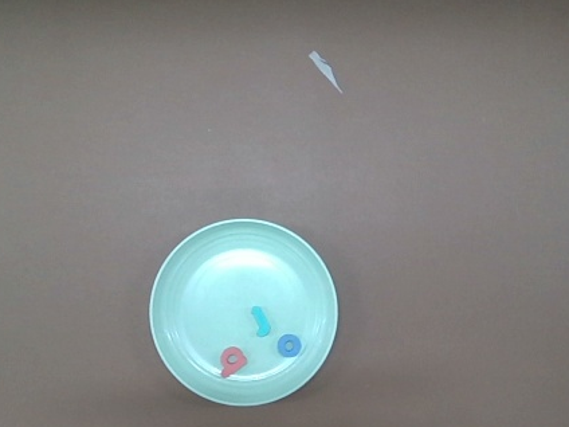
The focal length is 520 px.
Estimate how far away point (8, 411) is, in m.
0.571
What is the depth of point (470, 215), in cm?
57.2
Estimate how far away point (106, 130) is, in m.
0.565
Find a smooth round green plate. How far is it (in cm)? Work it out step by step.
Pixel: (230, 267)
Endpoints: (149, 312), (337, 312)
Size in the image = 337 - 149 = 188 px
Physical size: about 19.7 cm
Depth = focal length * physical size / size in the image = 520 * 19.7 / 188 = 54.5 cm
